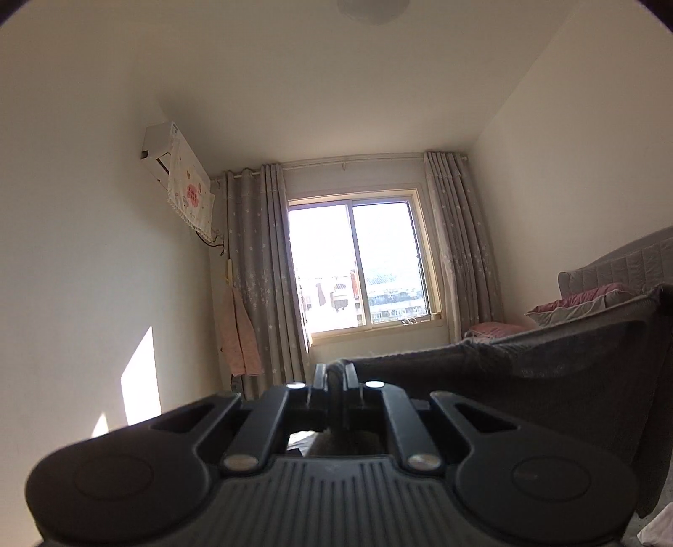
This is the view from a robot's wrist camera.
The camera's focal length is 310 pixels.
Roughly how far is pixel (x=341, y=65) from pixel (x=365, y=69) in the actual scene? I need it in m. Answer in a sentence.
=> Taking depth into account, pixel (x=341, y=65) and pixel (x=365, y=69) are 0.18 m apart.
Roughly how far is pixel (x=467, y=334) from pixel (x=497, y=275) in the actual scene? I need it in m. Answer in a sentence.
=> Taking depth into account, pixel (x=467, y=334) and pixel (x=497, y=275) are 0.74 m apart.
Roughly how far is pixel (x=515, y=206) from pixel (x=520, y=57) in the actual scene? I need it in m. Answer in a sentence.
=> Taking depth into account, pixel (x=515, y=206) and pixel (x=520, y=57) are 1.32 m apart.
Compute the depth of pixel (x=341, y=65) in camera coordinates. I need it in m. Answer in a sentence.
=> Measured from the camera, pixel (x=341, y=65) is 1.73 m away.
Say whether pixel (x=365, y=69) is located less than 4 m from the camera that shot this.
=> yes
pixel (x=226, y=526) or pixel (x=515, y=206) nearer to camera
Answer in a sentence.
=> Between pixel (x=226, y=526) and pixel (x=515, y=206), the one closer to the camera is pixel (x=226, y=526).
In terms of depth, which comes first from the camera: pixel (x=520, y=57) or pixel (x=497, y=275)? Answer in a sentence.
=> Of the two, pixel (x=520, y=57) and pixel (x=497, y=275), the one nearest the camera is pixel (x=520, y=57).
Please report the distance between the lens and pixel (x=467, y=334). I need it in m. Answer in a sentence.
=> In this image, the depth of pixel (x=467, y=334) is roughly 2.59 m.
